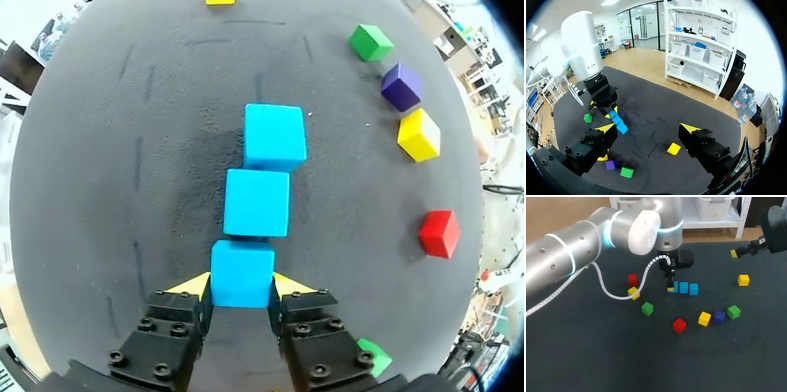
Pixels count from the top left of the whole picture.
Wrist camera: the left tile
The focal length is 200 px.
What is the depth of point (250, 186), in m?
0.09
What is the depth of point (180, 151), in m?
0.12
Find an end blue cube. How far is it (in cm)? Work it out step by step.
Pixel: (240, 273)
Edge pixels: (209, 272), (272, 277)
Size in the image = sqrt((272 - 209)^2 + (277 - 272)^2) = 63 px
Real size: about 3.0 cm
Depth = focal length * real size / size in the image = 200 * 3.0 / 63 = 9.5 cm
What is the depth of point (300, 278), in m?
0.12
